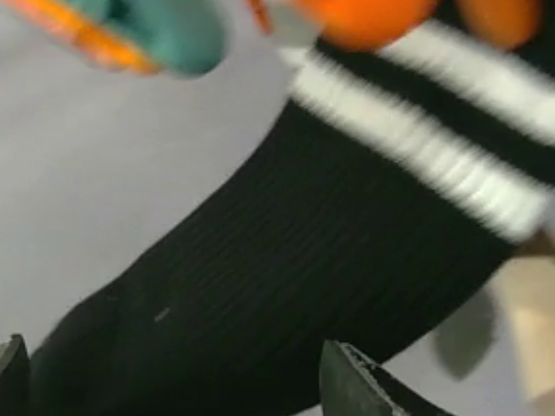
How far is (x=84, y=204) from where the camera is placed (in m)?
0.478

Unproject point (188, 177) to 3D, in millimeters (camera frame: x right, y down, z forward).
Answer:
(-59, -20, 496)

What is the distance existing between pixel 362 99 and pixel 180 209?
0.351 m

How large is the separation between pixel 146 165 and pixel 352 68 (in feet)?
1.108

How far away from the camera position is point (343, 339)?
6.02 inches

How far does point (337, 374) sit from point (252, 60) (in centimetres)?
37.0

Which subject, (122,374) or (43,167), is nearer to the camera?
(122,374)

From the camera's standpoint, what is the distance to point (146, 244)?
50.0 centimetres

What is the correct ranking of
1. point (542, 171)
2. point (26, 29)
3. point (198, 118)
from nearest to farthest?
point (542, 171)
point (26, 29)
point (198, 118)

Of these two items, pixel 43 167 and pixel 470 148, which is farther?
pixel 43 167

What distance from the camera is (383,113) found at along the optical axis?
0.521 feet

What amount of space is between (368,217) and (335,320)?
0.070 ft

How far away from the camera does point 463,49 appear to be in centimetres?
15.5

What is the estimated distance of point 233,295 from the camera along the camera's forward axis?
0.505 ft

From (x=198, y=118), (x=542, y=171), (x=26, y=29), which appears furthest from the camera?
(x=198, y=118)

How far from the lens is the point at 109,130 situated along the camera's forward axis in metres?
0.469

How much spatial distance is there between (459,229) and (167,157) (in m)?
0.352

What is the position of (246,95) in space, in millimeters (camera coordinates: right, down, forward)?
(-21, -71, 490)

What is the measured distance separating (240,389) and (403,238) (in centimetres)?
4.5

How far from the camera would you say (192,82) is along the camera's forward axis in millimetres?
477

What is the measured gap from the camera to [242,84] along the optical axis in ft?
1.599

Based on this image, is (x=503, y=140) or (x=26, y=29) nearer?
(x=503, y=140)

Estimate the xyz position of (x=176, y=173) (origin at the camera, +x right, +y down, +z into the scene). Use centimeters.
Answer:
(-6.6, -2.2, 49.2)
